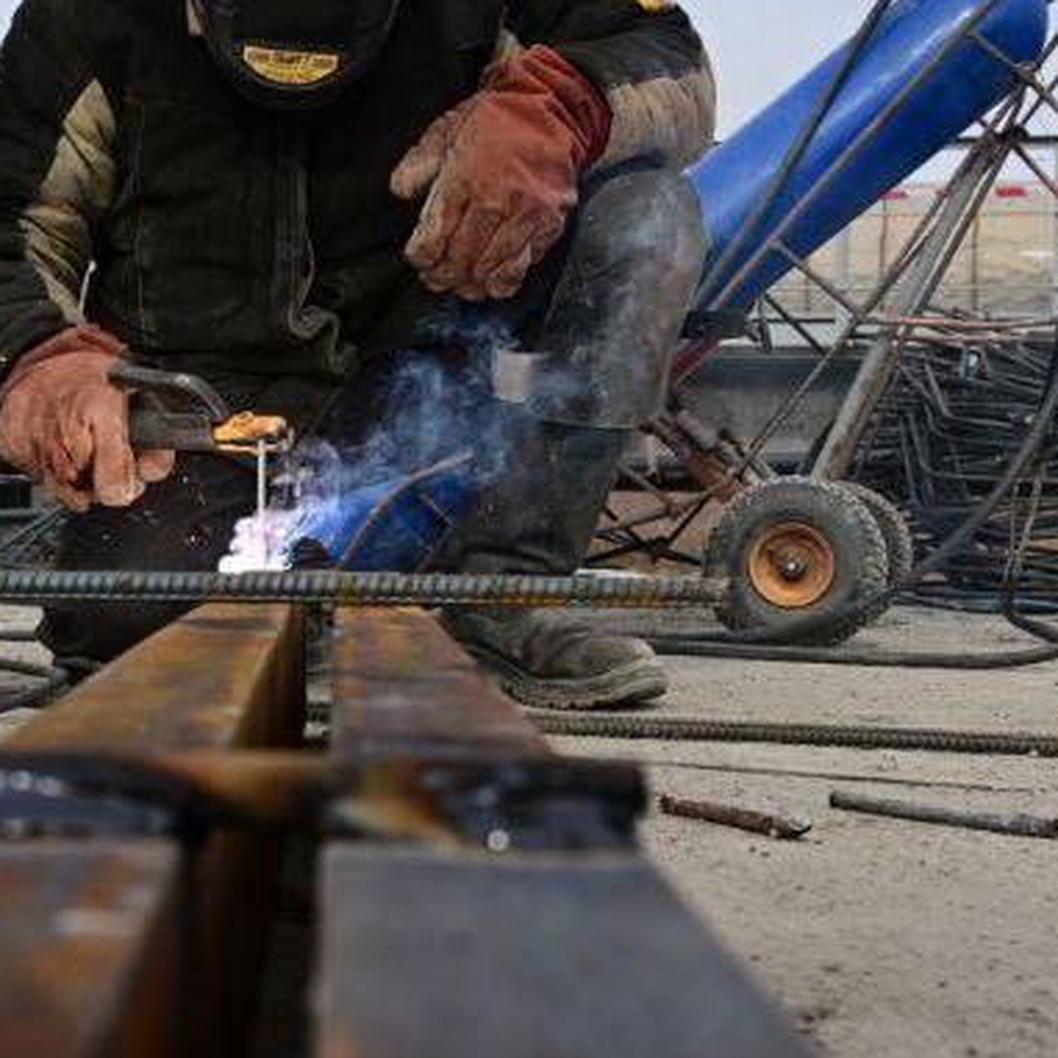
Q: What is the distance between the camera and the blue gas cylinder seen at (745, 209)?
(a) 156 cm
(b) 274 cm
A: (b) 274 cm
